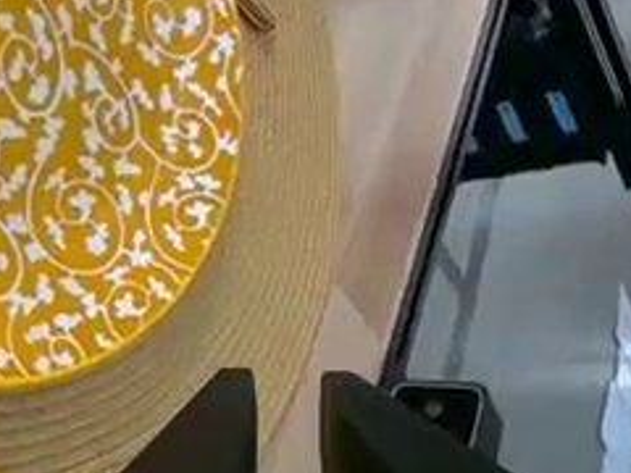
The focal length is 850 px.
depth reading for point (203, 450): 0.078 metres
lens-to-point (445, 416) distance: 0.372 metres
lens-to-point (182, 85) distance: 0.289 metres
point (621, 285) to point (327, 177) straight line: 3.756 metres
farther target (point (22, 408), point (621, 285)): point (621, 285)
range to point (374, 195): 0.425 metres
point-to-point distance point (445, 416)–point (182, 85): 0.183 metres
